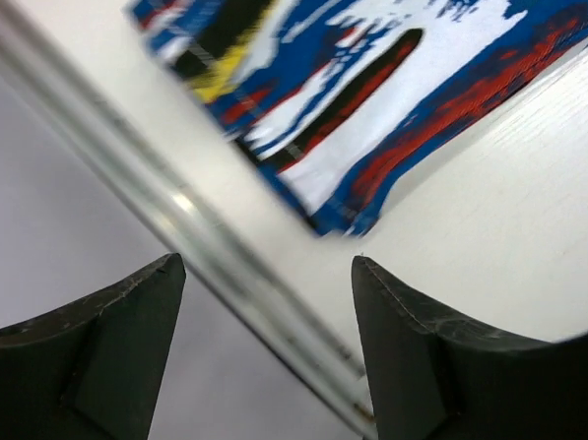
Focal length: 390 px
Between the metal rail seen at (218, 248) and point (156, 175), how far is it? approximately 0.055 m
Are the camera and the metal rail seen at (218, 248) more than 0.36 m apart? (Y/N) N
Tell me the distance from the camera to point (424, 281). approximately 0.216 m
I'd like the distance from the camera to point (3, 13). approximately 0.203 m
Point (266, 408) is how far from point (495, 15)? approximately 0.243 m
Which has more distance from the camera: point (495, 15) or point (156, 175)? point (156, 175)
how far away is point (222, 223) from the camera in this shot approximately 0.223 m
